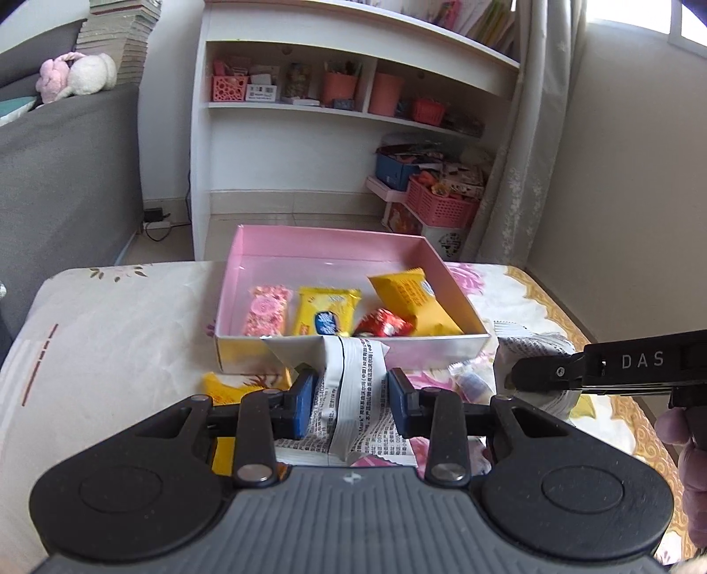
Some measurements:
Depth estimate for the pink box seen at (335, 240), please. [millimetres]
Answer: 427 mm.
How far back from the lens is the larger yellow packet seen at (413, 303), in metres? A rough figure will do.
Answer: 0.33 m.
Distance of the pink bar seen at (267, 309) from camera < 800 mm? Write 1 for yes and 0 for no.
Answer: 1
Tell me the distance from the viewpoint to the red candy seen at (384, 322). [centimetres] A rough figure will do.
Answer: 30 cm.
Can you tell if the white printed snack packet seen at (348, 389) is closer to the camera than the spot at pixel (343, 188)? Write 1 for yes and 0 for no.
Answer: 1
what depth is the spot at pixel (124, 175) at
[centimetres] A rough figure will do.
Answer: 74 cm.
